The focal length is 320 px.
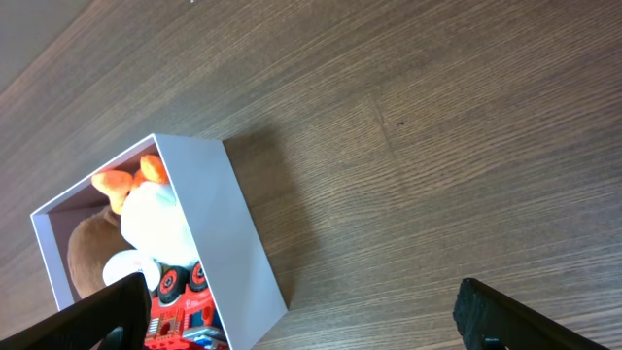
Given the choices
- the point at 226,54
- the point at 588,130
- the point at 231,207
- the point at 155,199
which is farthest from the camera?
the point at 226,54

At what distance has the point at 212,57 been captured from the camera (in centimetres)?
34.4

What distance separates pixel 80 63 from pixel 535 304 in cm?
57.5

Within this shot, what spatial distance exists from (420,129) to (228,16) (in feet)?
0.762

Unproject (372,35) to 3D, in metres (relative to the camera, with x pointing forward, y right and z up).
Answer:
(0.280, 0.058, 0.123)

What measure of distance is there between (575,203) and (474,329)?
8.32 inches

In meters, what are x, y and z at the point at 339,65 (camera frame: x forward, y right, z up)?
(0.292, 0.029, 0.100)

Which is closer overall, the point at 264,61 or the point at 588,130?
the point at 588,130

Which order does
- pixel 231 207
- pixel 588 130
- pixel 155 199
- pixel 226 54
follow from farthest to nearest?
pixel 226 54 > pixel 231 207 > pixel 155 199 > pixel 588 130

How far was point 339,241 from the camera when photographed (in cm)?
29.7

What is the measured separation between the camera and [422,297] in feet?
0.889

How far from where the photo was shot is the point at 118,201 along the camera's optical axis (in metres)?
0.290

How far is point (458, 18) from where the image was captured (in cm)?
25.5

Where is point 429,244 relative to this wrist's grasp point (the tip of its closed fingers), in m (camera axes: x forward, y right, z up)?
(0.173, 0.103, -0.025)

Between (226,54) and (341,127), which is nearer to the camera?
(341,127)

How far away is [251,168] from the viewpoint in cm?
33.0

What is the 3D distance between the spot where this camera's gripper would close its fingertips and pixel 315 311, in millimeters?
235

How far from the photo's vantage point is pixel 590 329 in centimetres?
22.9

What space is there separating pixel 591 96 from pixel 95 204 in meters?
0.475

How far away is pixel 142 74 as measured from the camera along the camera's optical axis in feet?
1.254

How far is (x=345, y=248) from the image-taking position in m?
0.295

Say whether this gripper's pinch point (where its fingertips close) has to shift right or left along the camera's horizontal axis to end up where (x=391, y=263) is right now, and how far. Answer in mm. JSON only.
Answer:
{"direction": "right", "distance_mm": 74}

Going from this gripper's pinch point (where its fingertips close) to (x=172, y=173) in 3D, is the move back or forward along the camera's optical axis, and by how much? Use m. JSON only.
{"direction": "forward", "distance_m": 0.159}

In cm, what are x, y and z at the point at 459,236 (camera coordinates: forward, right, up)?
(25.9, 12.5, -5.2)

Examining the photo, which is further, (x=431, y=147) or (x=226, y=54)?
(x=226, y=54)

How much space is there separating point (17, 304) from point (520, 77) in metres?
0.724

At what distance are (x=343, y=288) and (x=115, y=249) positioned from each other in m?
0.224
